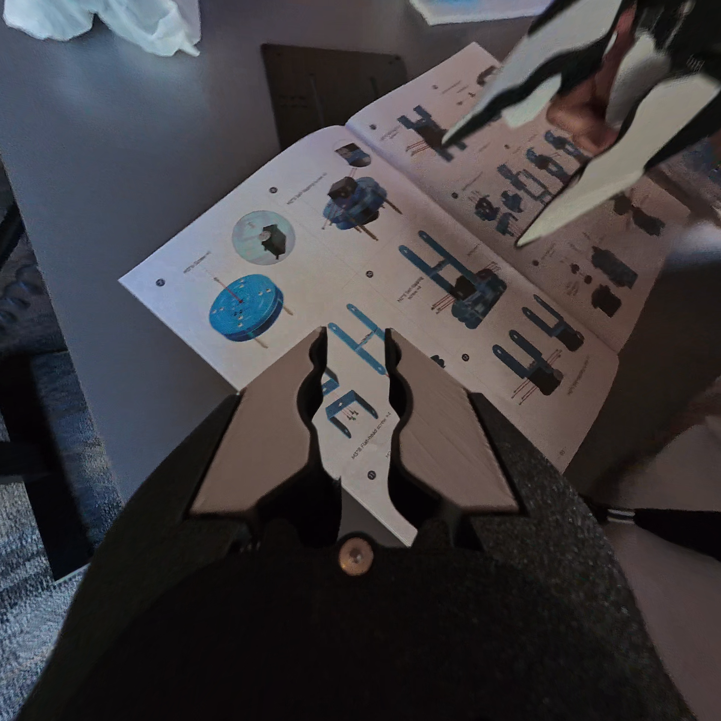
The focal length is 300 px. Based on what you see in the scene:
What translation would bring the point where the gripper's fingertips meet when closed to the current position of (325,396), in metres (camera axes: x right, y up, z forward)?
(-0.021, -0.037, 0.032)

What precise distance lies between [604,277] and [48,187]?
16.17 inches

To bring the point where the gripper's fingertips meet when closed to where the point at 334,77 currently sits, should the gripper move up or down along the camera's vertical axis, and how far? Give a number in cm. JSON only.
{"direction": "up", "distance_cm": 23.4}

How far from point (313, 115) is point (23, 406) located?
1.02 metres

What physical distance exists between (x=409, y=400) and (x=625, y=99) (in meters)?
0.24

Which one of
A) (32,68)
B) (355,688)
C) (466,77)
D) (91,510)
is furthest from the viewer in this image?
(91,510)

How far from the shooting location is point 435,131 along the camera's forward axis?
26.7 centimetres

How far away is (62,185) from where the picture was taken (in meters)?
0.19

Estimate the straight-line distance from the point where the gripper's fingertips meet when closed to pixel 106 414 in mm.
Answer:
143

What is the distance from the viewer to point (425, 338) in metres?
0.21

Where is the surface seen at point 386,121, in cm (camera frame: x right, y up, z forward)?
(2.3, 20.3, 25.7)

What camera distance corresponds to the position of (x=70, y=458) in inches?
29.96

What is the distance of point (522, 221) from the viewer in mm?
257

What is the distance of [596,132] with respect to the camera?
218mm

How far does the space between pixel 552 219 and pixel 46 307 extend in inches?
46.90

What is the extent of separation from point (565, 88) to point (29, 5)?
1.124ft

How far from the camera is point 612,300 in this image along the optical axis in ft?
0.82

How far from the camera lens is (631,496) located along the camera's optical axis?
19.9cm

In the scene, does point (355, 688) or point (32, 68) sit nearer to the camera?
point (355, 688)

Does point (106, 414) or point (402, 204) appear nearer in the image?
point (106, 414)

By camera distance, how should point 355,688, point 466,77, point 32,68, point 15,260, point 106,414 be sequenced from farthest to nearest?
point 15,260 → point 466,77 → point 32,68 → point 106,414 → point 355,688

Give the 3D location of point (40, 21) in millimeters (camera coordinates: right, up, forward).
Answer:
(-209, 221, 198)

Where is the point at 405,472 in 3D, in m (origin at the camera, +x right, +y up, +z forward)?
(0.010, -0.026, 0.071)

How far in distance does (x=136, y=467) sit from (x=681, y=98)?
33.0 cm

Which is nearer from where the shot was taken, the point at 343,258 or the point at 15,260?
the point at 343,258

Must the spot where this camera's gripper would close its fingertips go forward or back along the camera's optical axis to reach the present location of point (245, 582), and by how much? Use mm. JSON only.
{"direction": "back", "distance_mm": 104}

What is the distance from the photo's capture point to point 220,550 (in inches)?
2.19
